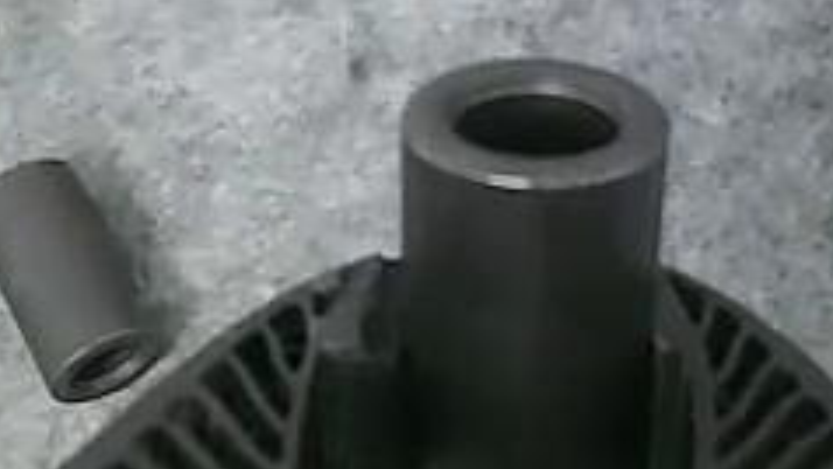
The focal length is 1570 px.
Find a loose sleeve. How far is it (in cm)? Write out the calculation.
Pixel: (68, 278)
Edges: (12, 170), (120, 386)
Size in pixels = √((120 - 12)² + (386 - 170)²) = 241 px
Physical size ≈ 3.7 cm
Distance = focal length × physical size / size in pixels = 1570 × 3.7 / 241 = 24.1 cm
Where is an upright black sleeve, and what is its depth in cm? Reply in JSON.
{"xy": [526, 323], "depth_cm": 11.5}
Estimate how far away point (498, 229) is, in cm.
11.3
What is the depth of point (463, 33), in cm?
25.7
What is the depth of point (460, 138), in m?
0.123
